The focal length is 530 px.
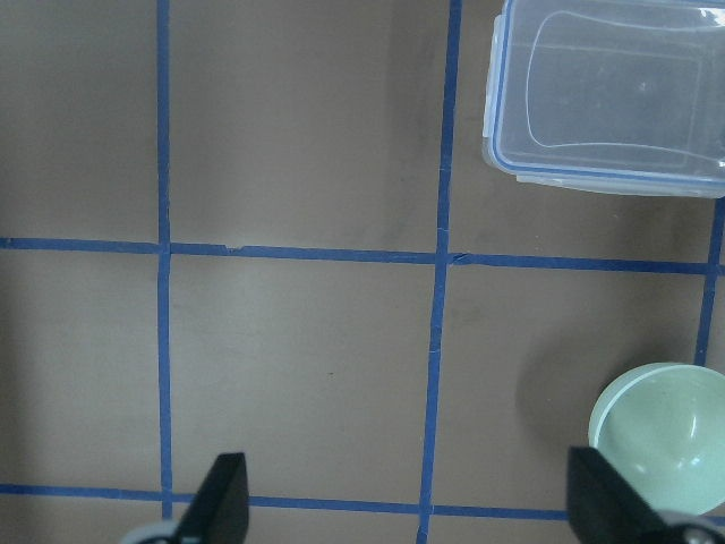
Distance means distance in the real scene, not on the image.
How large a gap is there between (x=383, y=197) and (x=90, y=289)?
0.28 m

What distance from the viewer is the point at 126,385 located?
0.48 metres

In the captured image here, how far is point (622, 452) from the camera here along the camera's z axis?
1.569 ft

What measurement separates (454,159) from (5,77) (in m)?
0.39

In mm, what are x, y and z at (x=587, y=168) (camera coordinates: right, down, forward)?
(157, -73, 372)

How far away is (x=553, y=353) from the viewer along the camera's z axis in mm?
474

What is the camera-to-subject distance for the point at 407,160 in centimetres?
45.1

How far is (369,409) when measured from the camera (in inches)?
19.09

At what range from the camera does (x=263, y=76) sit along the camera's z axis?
443mm

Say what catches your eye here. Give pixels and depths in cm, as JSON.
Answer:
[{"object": "green bowl", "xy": [663, 440], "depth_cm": 47.9}]

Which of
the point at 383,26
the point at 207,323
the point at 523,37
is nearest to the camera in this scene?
the point at 523,37

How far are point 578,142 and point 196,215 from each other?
1.030ft

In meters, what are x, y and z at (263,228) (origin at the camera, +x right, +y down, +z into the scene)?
(-0.089, -0.038, 0.461)

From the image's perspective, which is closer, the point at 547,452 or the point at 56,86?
the point at 56,86

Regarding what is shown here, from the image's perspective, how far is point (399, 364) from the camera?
478mm

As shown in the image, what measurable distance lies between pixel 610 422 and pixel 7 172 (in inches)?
22.91

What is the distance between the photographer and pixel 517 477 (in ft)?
1.61

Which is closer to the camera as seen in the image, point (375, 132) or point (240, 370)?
point (375, 132)
